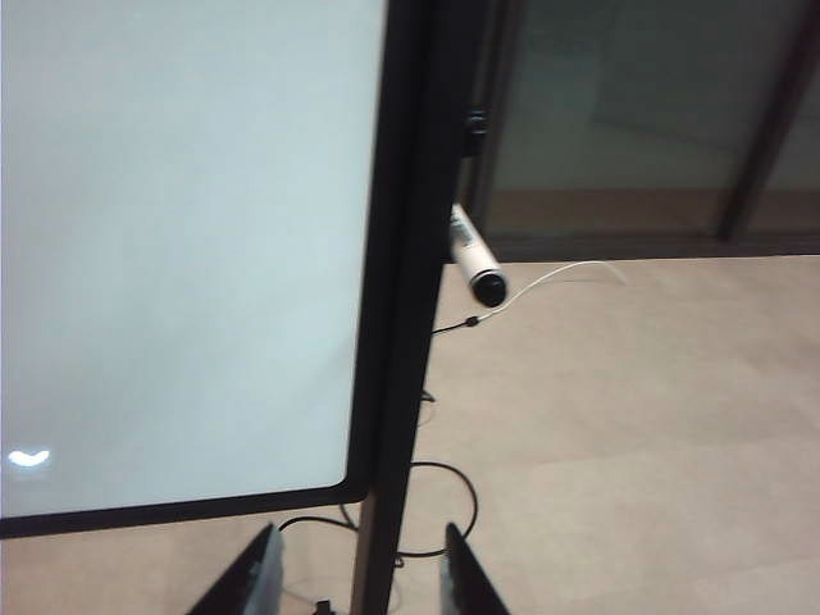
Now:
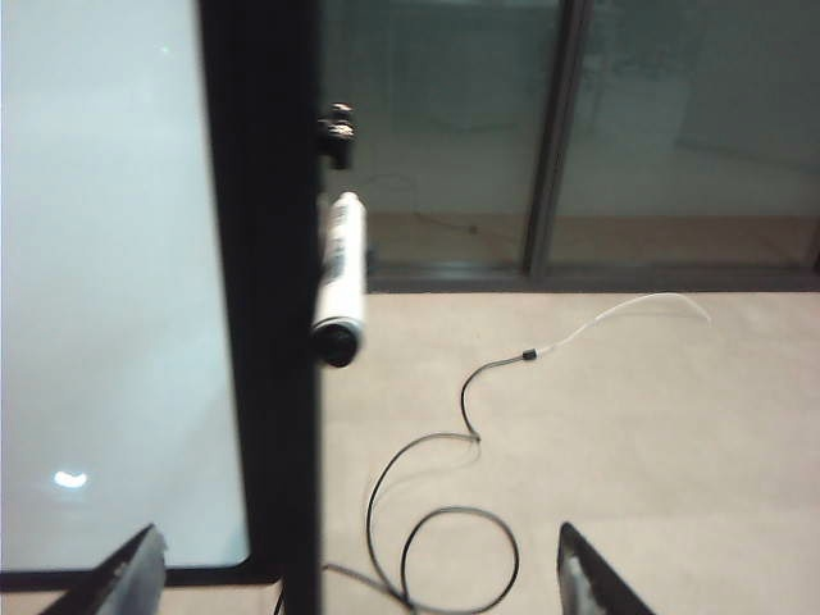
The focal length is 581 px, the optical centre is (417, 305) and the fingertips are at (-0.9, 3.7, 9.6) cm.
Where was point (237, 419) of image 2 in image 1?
[356, 362]
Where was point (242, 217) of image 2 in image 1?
[400, 197]
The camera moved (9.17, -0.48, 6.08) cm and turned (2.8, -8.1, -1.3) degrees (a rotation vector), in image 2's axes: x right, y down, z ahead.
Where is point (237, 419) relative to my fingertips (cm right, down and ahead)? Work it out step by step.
Same point in image 1: (356, 362)
Lens distortion: small
With the camera's turn undone = (356, 362) rotated by (-2.8, 8.1, 1.3) degrees = (437, 390)
Shift in x = 437 - 237 = 200 px
Pixels from centre = 437 - 417 = 20 px
Depth = (focal length * move right - pixels from centre * move ahead) / shift = (581 * 9.17 - 20 * 6.08) / 200 = (5327.77 - 121.6) / 200 = 5206.17 / 200 = 26.0 cm
Right of the camera = (x - centre x) * depth / focal length = (237 - 417) * 26.0 / 581 = -8.1 cm
Down from the camera = (y - centre y) * depth / focal length = (419 - 305) * 26.0 / 581 = 5.1 cm
From the fingertips = (right, down, depth) - fingertips = (-8.1, 5.1, 26.0) - (-0.9, 3.7, 9.6) = (-7.2, 1.4, 16.4) cm
Between the fingers? no
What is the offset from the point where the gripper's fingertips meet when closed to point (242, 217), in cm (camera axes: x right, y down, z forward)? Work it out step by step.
Same point in image 1: (400, 197)
Lens distortion: small
With the camera's turn undone = (400, 197) rotated by (-2.8, 8.1, 1.3) degrees = (484, 226)
Shift in x = 484 - 242 = 242 px
Pixels from centre = 484 - 417 = 67 px
Depth = (focal length * move right - pixels from centre * move ahead) / shift = (581 * 9.17 - 67 * 6.08) / 242 = (5327.77 - 407.36) / 242 = 4920.41 / 242 = 20.3 cm
Right of the camera = (x - centre x) * depth / focal length = (242 - 417) * 20.3 / 581 = -6.1 cm
Down from the camera = (y - centre y) * depth / focal length = (217 - 305) * 20.3 / 581 = -3.1 cm
From the fingertips = (right, down, depth) - fingertips = (-6.1, -3.1, 20.3) - (-0.9, 3.7, 9.6) = (-5.2, -6.8, 10.7) cm
Between the fingers? no
